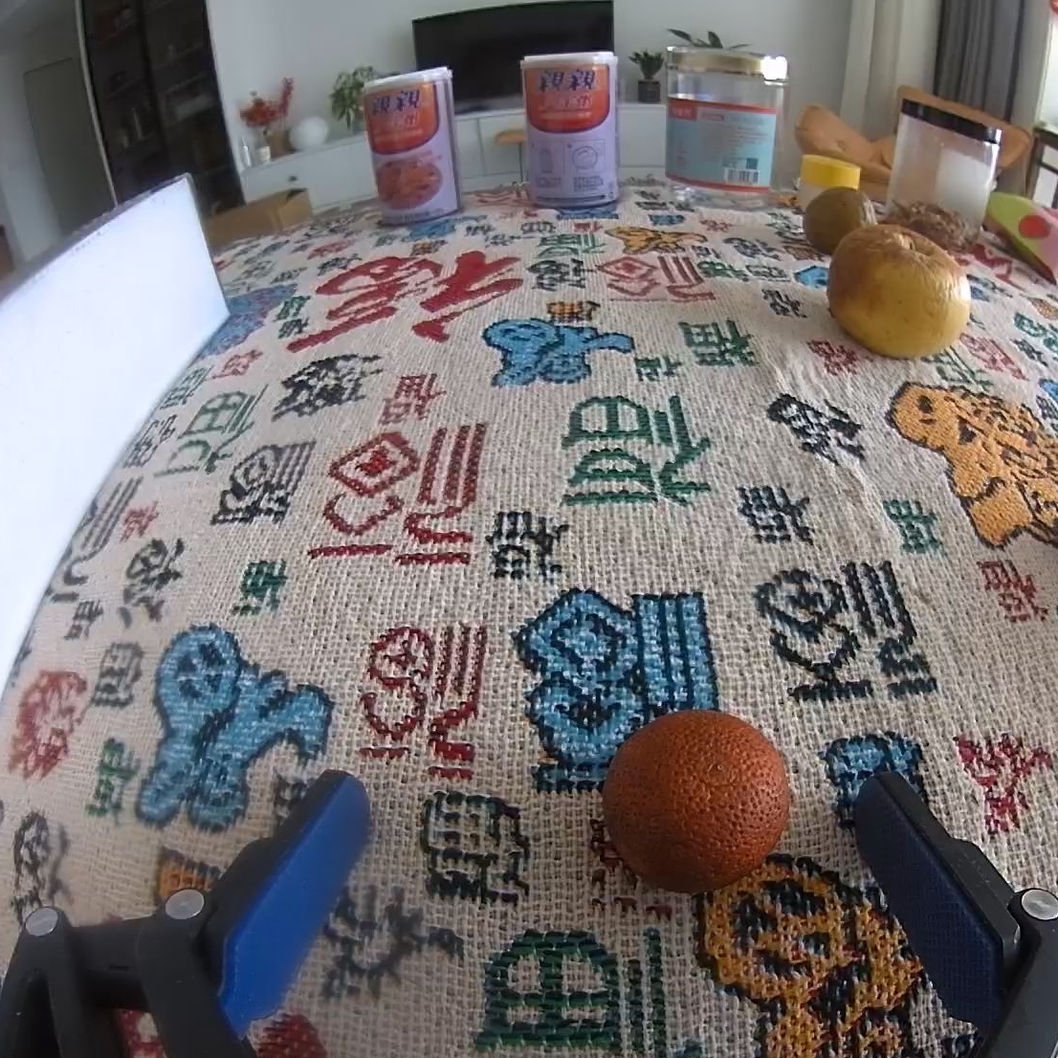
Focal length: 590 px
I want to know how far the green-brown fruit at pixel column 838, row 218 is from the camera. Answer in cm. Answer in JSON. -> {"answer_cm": 27.2}
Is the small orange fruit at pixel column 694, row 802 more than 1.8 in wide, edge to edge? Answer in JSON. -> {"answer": false}
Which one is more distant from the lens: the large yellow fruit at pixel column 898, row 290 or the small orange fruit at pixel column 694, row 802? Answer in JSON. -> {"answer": "large yellow fruit"}
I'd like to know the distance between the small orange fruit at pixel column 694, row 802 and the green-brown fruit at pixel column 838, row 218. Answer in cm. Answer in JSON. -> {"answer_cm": 34.2}
